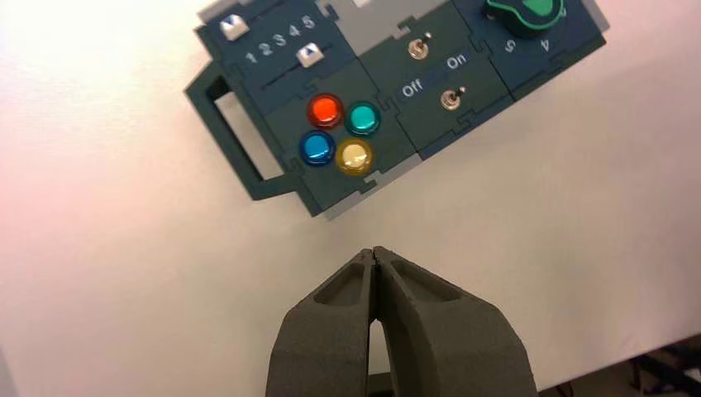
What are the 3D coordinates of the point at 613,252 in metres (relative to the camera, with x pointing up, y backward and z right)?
(-0.060, -0.403, 0.300)

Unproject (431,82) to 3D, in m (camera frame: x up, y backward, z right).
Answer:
(0.103, -0.313, 0.071)

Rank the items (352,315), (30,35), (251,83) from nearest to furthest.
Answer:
(352,315), (251,83), (30,35)

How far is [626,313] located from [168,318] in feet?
1.70

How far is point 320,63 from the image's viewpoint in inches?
12.29

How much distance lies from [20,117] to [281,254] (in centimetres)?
33.0

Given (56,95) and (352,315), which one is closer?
(352,315)

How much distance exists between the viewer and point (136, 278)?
0.40 metres

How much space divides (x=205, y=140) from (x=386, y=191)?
0.687ft

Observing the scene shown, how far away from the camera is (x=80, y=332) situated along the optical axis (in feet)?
1.31

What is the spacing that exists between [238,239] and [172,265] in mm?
80

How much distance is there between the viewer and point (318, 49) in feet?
1.00

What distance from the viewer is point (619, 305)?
40.4 cm

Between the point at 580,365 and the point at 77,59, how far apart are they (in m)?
0.67

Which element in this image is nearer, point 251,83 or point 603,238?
point 251,83

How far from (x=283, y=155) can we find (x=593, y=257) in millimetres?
363

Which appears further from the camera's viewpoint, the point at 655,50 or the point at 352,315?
the point at 655,50

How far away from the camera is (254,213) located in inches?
15.70

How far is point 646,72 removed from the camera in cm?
40.1

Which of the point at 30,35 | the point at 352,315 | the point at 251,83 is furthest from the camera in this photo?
the point at 30,35

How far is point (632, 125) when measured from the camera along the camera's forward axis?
1.317ft

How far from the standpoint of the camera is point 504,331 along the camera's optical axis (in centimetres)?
7.4

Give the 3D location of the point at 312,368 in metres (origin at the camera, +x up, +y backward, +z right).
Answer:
(-0.033, -0.069, -0.007)
